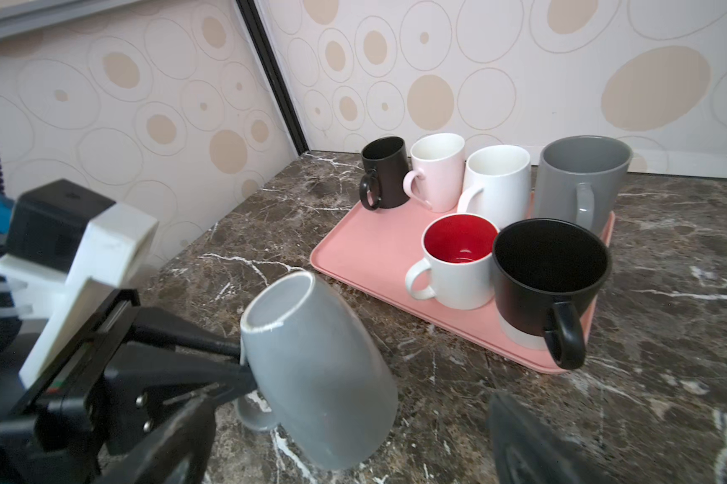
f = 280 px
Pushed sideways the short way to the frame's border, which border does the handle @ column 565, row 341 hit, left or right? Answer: Right
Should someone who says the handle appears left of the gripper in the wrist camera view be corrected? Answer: Yes
